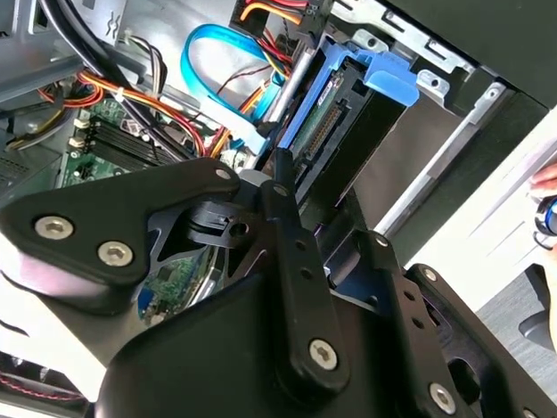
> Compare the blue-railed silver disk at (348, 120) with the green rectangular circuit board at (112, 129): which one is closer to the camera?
The blue-railed silver disk
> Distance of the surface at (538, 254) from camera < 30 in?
Yes
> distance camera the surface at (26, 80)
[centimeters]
22.2 cm
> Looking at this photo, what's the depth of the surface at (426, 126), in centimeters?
22.7 cm
